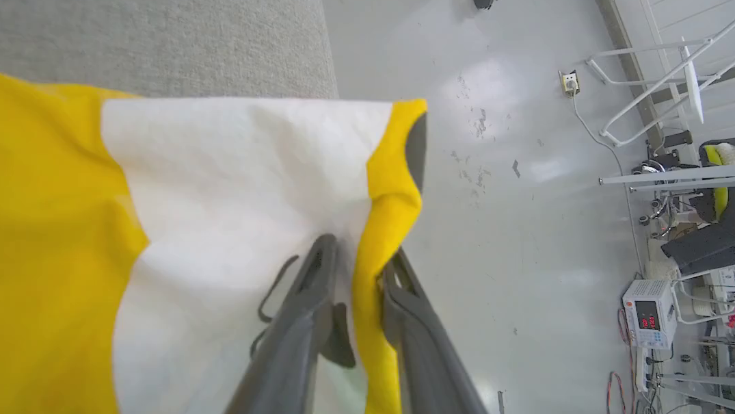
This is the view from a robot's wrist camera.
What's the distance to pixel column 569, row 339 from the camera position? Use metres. The estimated depth of pixel column 569, row 339 from the camera is 1.2m.
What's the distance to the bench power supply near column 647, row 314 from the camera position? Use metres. The estimated depth of the bench power supply near column 647, row 314 from the camera is 1.5m.
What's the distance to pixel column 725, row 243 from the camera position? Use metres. The estimated depth of pixel column 725, row 243 from the camera is 1.8m.
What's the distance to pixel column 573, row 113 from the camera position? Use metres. The estimated depth of pixel column 573, row 113 from the camera is 1.6m.
